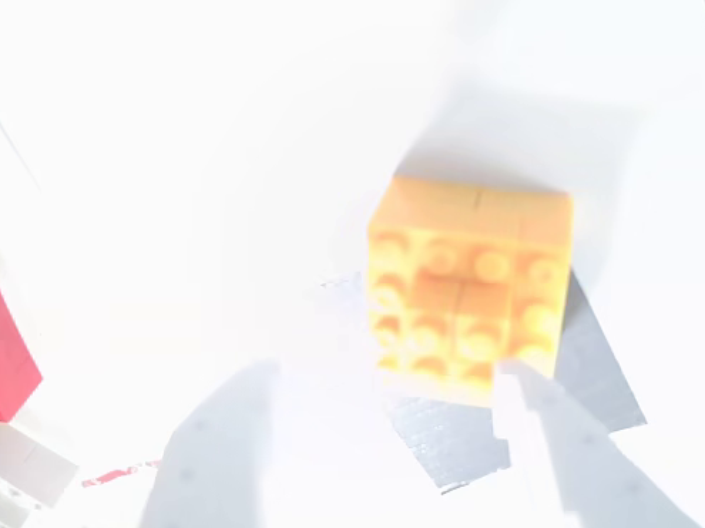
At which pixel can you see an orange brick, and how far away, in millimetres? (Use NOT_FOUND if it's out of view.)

x=470, y=289, 122 mm

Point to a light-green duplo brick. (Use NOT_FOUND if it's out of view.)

NOT_FOUND

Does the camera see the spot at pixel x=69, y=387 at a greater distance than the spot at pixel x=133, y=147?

Yes.

